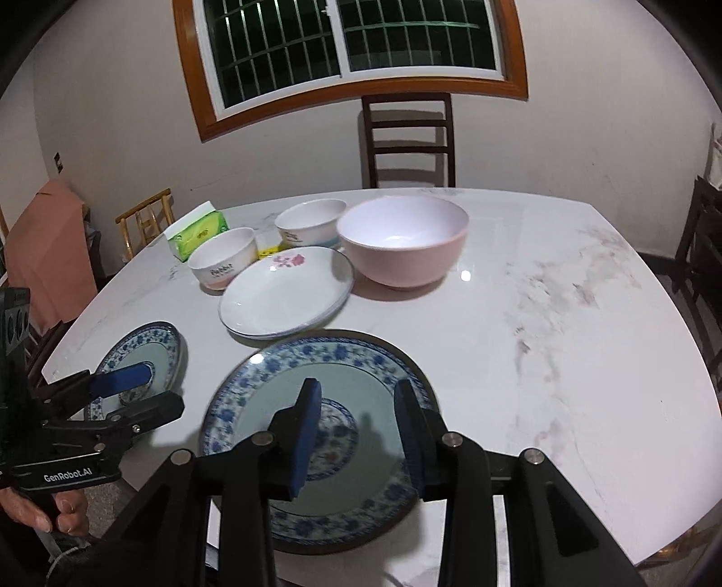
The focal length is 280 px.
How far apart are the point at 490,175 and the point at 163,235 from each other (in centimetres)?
130.7

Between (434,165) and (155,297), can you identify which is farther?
(434,165)

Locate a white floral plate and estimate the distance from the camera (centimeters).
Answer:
(284, 294), 35.9 centimeters

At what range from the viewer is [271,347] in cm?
26.1

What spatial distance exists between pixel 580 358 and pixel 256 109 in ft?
4.575

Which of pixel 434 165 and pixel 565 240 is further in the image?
pixel 434 165

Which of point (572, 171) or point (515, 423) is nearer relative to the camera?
point (515, 423)

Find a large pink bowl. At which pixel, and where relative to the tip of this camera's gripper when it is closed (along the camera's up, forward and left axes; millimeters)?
[402, 239], offset (135, 236, -61)

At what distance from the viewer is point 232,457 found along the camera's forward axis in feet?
0.222

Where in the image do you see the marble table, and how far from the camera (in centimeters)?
(564, 316), 25.3 centimeters

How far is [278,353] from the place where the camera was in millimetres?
259

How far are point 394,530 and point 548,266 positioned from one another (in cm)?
37.0

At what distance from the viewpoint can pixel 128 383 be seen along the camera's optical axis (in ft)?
0.541

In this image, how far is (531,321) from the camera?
0.259m

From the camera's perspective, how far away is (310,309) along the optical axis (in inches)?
12.86

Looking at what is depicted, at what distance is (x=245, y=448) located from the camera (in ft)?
0.236

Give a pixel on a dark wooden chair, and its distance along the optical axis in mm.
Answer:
(409, 140), 991 mm

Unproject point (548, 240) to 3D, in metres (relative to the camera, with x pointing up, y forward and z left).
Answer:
(0.119, 0.369, -0.319)

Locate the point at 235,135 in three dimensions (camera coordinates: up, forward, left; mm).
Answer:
(854, 1048, 583)

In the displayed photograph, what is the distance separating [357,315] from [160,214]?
1651 millimetres

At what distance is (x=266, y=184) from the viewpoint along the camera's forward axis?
1.214 m
